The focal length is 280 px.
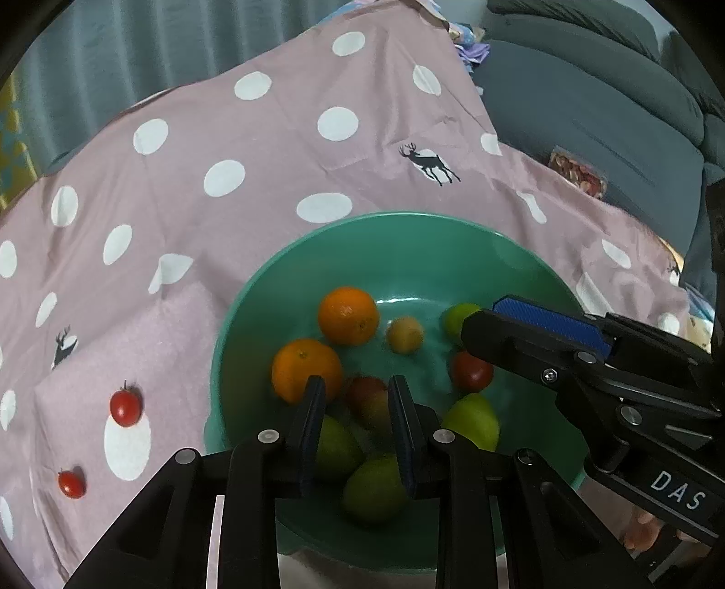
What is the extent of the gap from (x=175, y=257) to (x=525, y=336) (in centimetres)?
33.9

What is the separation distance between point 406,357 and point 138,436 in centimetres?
23.3

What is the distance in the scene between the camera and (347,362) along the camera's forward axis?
0.644 feet

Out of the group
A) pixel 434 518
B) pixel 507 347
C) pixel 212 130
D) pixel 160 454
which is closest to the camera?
pixel 507 347

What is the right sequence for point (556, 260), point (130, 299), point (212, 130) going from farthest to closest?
point (212, 130) → point (556, 260) → point (130, 299)

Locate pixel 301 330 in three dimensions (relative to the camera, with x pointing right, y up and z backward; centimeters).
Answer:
(-4.3, -2.5, -19.2)

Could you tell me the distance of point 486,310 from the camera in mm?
96

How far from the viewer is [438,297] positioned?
22.0 centimetres

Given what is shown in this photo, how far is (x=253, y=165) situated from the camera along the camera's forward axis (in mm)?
385

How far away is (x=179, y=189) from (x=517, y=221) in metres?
0.500

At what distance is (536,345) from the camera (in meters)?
0.079

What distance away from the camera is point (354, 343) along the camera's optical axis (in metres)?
0.194

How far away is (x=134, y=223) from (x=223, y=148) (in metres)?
0.188

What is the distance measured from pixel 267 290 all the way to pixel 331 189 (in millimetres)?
241

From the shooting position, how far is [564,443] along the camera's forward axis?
10.3 centimetres

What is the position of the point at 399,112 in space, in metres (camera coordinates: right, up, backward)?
(0.063, 0.306, -0.398)

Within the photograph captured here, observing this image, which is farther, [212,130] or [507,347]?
[212,130]

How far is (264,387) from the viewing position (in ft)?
0.513

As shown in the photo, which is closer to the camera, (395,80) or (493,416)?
(493,416)

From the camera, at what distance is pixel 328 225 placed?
0.183 metres

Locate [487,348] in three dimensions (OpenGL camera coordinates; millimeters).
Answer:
(45, -19, -94)

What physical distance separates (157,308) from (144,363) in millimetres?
51

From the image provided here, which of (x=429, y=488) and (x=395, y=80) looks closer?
(x=429, y=488)
